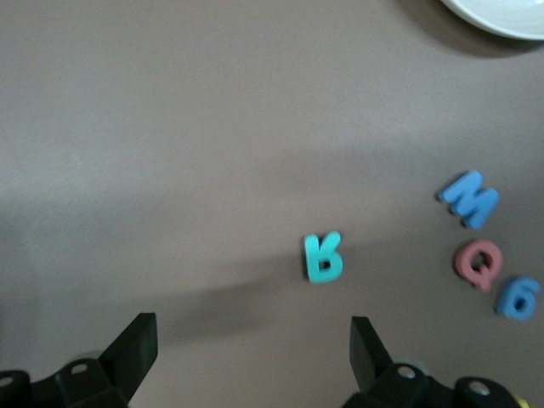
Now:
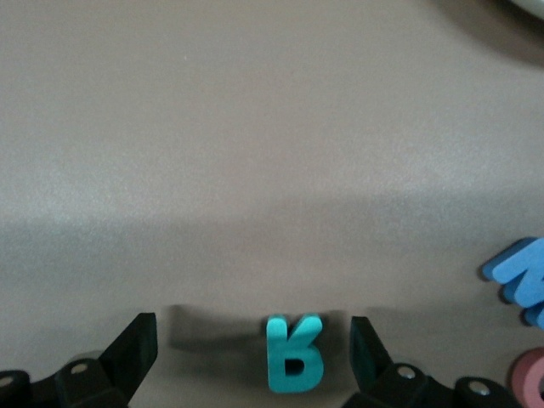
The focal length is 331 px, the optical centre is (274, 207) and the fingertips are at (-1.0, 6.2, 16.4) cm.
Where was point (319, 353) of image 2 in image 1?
[339, 255]
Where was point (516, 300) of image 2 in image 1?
[458, 211]
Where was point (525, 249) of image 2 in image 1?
[463, 178]
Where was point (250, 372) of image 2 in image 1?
[294, 273]
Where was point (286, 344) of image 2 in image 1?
[319, 252]
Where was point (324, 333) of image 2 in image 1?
[341, 243]
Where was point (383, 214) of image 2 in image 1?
[374, 162]
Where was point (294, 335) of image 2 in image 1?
[323, 245]
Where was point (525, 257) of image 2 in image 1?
[463, 184]
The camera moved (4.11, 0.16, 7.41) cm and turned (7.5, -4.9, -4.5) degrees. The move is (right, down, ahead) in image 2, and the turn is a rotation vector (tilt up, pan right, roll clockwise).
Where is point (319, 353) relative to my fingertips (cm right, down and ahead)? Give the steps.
Same point in image 1: (339, 255)
Lens distortion: small
Without the rotation = (339, 255) rotated by (-7.5, 4.9, 4.5) degrees = (365, 308)
Shift in x = 365 - 319 = 46 px
Pixels from centre = 365 - 274 = 91 px
Depth = (focal length * move right - pixels from centre * move ahead) / shift = (331 * 4.11 - 91 * 7.41) / 46 = (1360.41 - 674.31) / 46 = 686.1 / 46 = 14.9 cm
Right of the camera = (x - centre x) * depth / focal length = (319 - 274) * 14.9 / 331 = 2.0 cm
Down from the camera = (y - centre y) * depth / focal length = (353 - 207) * 14.9 / 331 = 6.6 cm
From the fingertips = (right, down, depth) - fingertips = (2.0, 6.6, 14.9) - (-1.0, 6.2, 16.4) = (3.0, 0.4, -1.5) cm
Is that point where the fingertips would close? maybe
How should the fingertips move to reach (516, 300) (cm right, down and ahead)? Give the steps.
Same point in image 1: (458, 211)
Lens distortion: small
Without the rotation = (458, 211) rotated by (-7.5, 4.9, 4.5) degrees = (497, 273)
Shift in y = 273 - 300 = -27 px
Pixels from centre = 273 - 207 = 66 px
Depth = (focal length * move down - pixels from centre * move ahead) / shift = (331 * 0.16 - 66 * 7.41) / (-27) = (52.96 - 489.06) / (-27) = -436.1 / (-27) = 16.2 cm
Right of the camera: about 12.0 cm
Down from the camera: about 4.6 cm
From the fingertips = (right, down, depth) - fingertips = (12.0, 4.6, 16.2) - (-1.0, 6.2, 16.4) = (13.0, -1.6, -0.2) cm
Is that point where the fingertips would close? no
